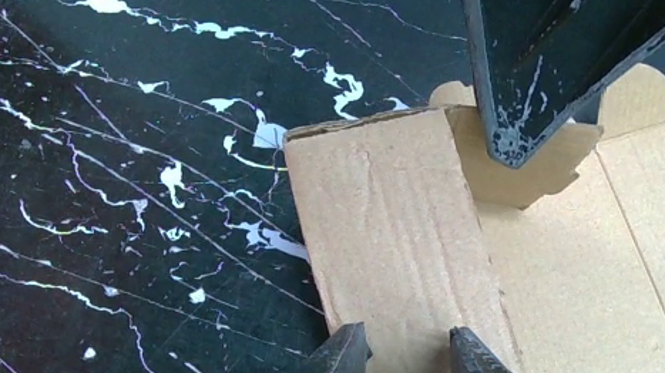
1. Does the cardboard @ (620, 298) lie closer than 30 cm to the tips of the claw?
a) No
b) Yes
b
